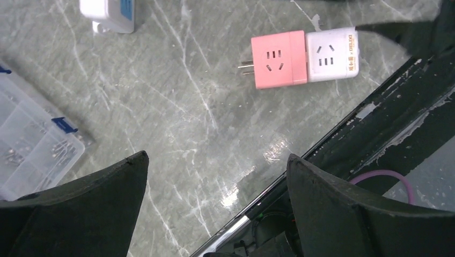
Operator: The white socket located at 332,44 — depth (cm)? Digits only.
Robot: 26.0
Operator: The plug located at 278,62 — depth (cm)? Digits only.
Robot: 26.2
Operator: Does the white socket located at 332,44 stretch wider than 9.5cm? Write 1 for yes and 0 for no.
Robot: 0
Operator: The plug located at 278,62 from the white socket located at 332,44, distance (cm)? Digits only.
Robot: 6.4
